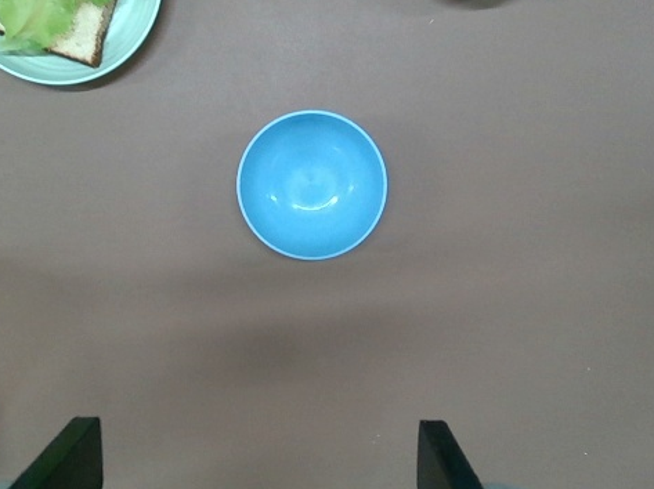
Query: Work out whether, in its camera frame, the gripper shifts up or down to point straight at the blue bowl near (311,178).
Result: Up.
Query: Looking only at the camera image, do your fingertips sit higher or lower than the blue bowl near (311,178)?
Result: Lower.
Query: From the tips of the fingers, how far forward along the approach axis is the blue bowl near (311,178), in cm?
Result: 36.8 centimeters.
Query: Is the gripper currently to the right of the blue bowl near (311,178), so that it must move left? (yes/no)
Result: No.
